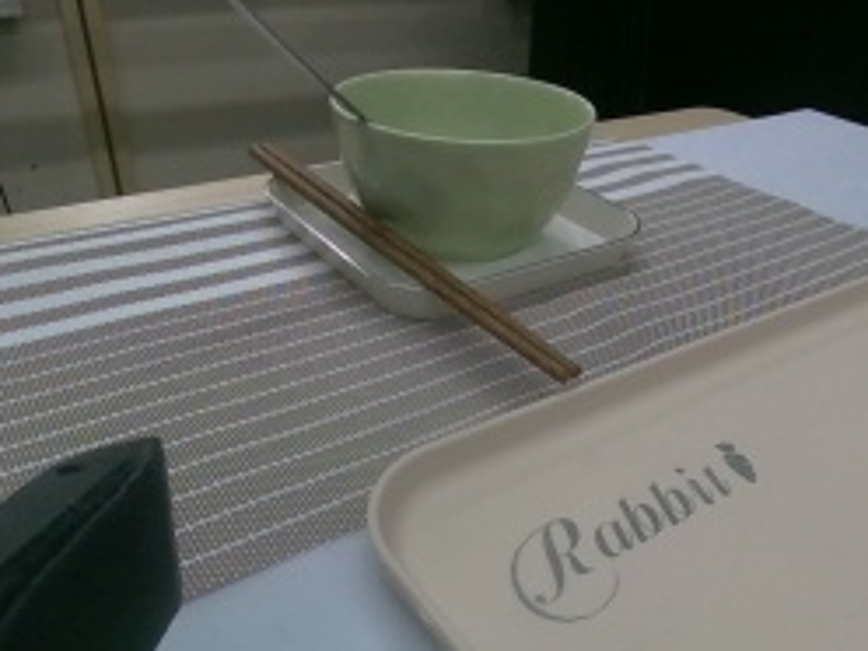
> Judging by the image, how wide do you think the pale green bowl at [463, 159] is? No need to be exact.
4 inches
